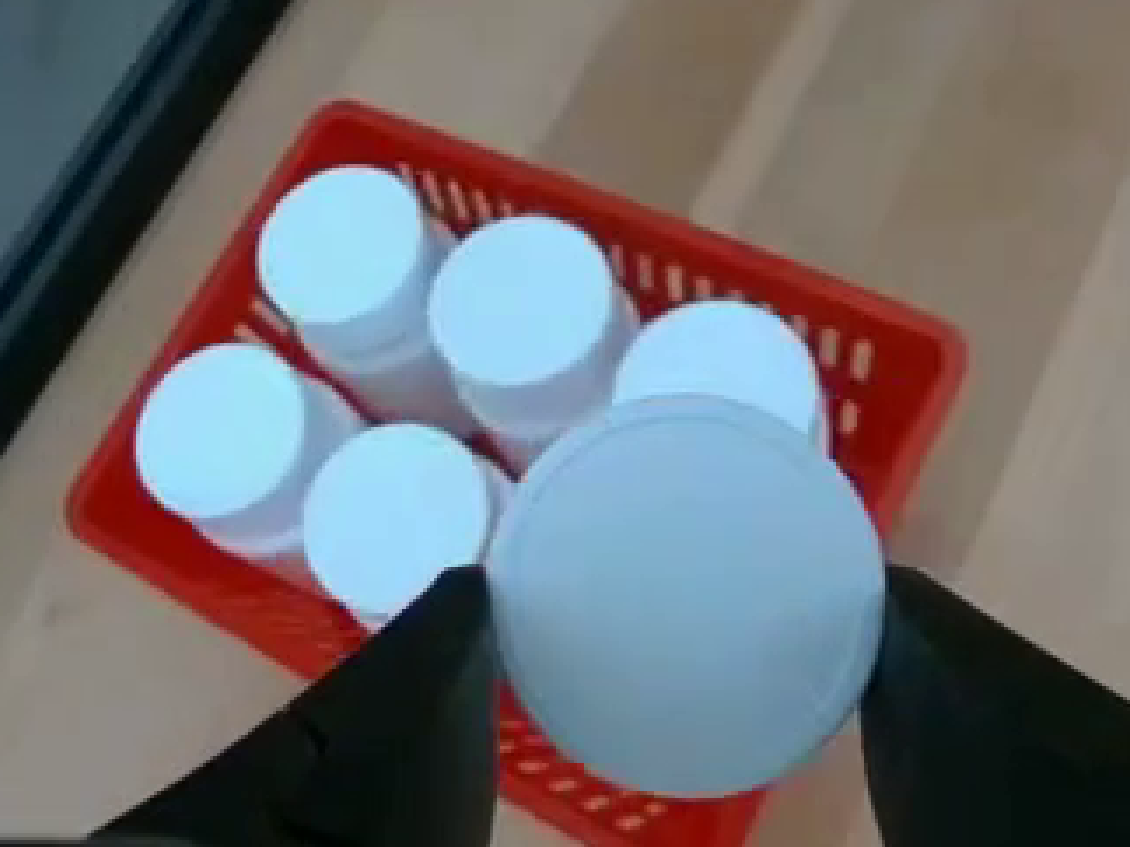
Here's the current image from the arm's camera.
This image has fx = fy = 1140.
For my lab report, what is the width of the small white cylindrical pill bottle? A rough figure will do. Tell me briefly. It's about 3cm across.
